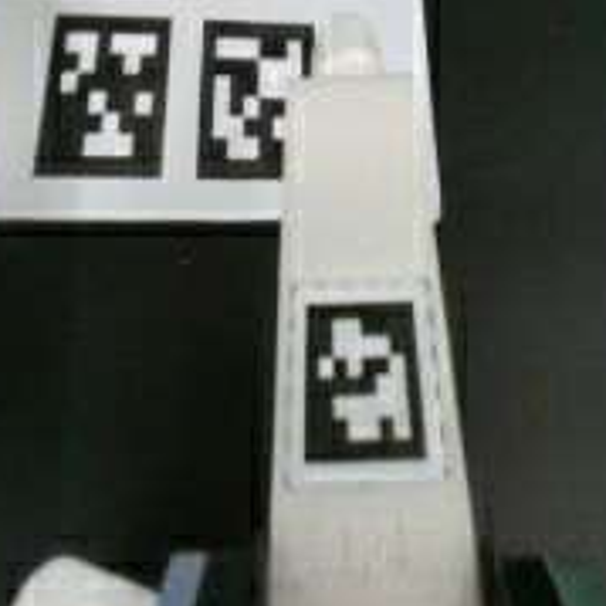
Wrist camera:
farther from camera: point column 52, row 543 than point column 184, row 228? Return a boolean. Answer: False
Check whether point column 272, row 269 lies at a greater depth than point column 404, row 42. Return a boolean. Answer: False
Is it more than 9 cm from the camera to point column 5, row 418? Return a boolean. Answer: True
Give me the depth of point column 238, row 441. Answer: 18.1 cm
depth from camera for point column 22, row 255 Answer: 19.9 cm
What's the straight distance from point column 5, row 418 over to point column 238, row 441? Answer: 7.6 cm
